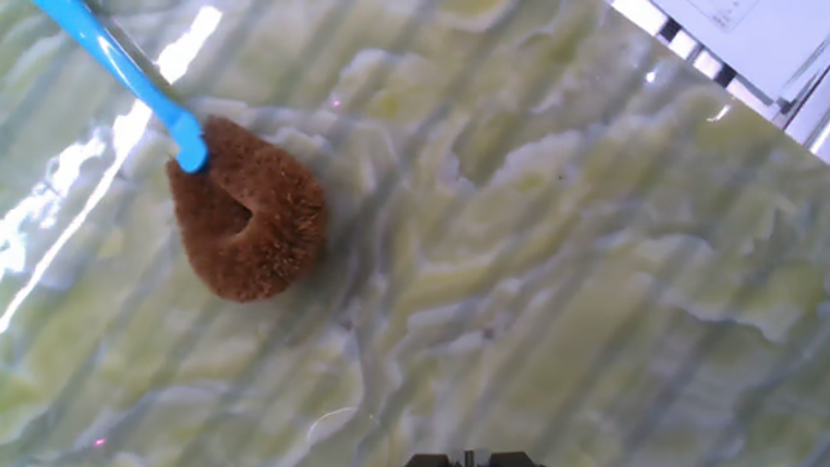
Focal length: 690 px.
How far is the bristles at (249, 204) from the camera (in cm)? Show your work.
Real size ≈ 7.7 cm
Endpoints: (193, 267), (293, 156)
Size in pixels = √((293 − 193)² + (267 − 156)²) = 149 px
Depth = focal length × real size / size in pixels = 690 × 7.7 / 149 = 35.7 cm
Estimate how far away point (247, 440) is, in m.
0.41
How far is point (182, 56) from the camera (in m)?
0.41
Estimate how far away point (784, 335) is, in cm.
38.8
